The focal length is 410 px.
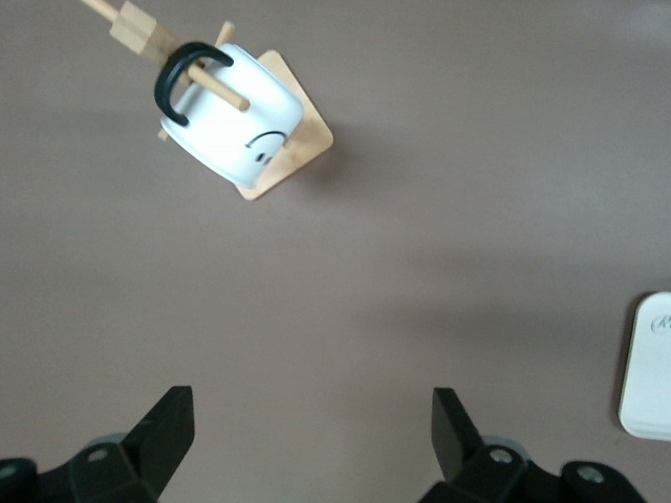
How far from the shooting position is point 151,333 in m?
0.650

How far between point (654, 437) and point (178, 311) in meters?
0.750

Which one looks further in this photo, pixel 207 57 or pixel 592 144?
pixel 592 144

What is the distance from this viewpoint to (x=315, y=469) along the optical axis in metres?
0.655

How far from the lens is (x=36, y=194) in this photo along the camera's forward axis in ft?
2.093

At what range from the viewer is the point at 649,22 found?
0.551 m

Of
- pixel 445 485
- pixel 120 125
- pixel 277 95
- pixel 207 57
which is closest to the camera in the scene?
pixel 445 485

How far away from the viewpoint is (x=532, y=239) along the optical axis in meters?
0.593

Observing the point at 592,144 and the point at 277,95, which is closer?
the point at 277,95

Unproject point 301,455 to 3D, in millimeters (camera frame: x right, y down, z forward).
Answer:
(-61, 323, 654)

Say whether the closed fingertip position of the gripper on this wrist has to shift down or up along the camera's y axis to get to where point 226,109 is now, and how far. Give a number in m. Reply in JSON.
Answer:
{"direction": "up", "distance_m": 0.172}

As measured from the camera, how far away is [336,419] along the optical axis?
0.644 m

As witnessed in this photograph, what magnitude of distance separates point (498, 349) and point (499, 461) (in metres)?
0.557

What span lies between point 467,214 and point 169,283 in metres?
0.469

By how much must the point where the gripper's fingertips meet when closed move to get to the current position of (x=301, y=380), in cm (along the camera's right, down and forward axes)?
(-4.9, 13.5, 47.6)

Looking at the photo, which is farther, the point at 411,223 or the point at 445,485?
the point at 411,223

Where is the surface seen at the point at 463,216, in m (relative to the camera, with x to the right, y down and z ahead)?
(0.183, -0.058, 0.596)

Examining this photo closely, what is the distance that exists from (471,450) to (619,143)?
0.619 m

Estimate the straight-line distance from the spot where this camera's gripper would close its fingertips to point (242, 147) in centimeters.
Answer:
22.4

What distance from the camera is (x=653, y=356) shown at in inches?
23.32

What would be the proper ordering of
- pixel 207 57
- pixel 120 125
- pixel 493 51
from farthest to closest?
pixel 120 125 → pixel 493 51 → pixel 207 57

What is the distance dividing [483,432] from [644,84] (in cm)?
55.4

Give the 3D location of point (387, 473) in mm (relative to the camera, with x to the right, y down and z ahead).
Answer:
(78, 349, 648)

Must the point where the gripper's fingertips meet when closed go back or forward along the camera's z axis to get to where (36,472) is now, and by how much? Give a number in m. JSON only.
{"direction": "back", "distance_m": 0.061}

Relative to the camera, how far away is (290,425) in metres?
0.650

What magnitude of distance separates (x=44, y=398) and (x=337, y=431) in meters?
0.493

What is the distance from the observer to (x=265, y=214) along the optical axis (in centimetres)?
61.6
